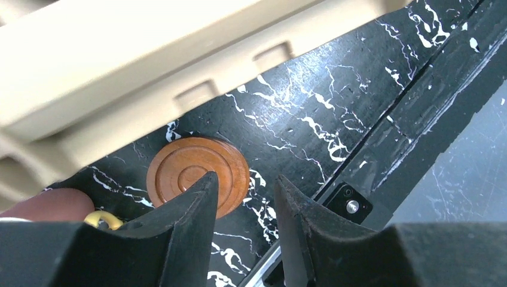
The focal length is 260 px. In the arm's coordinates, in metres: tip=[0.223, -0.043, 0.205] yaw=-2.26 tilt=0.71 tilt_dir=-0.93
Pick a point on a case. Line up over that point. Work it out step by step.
Case: pixel (119, 72)
Where the gripper would land: (217, 131)
Offset right in the picture ≈ -0.058 m
Offset up in the picture ≈ 0.056 m
Picture right, in the arm's axes = (cos(yaw), sin(yaw)) = (cos(-2.26), sin(-2.26)) = (-0.636, -0.772)
Picture up, in the arm's axes = (-sin(yaw), cos(yaw)) = (0.772, -0.636)
Move = offset right × picture right + offset up × picture up = -0.058 × (-0.636, -0.772) + 0.056 × (0.772, -0.636) = (0.080, 0.009) m
New position = tip + move = (0.223, -0.043) + (0.080, 0.009) = (0.303, -0.034) m
Distance to move = √(0.080² + 0.009²) = 0.081 m
Already lined up (within 0.02 m)? 0.081 ≥ 0.02, so no
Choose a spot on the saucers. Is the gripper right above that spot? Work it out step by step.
Saucers: pixel (191, 173)
Where the gripper would land: (217, 131)
Offset right in the picture ≈ -0.034 m
Offset up in the picture ≈ -0.045 m
Picture right, in the arm's axes = (cos(yaw), sin(yaw)) = (cos(-2.26), sin(-2.26)) = (-0.636, -0.772)
Picture up, in the arm's axes = (-sin(yaw), cos(yaw)) = (0.772, -0.636)
Move = offset right × picture right + offset up × picture up = -0.034 × (-0.636, -0.772) + (-0.045) × (0.772, -0.636) = (-0.013, 0.055) m
New position = tip + move = (0.223, -0.043) + (-0.013, 0.055) = (0.210, 0.012) m
Distance to move = √((-0.013)² + 0.055²) = 0.057 m
Lined up (within 0.02 m)? 0.057 ≥ 0.02, so no
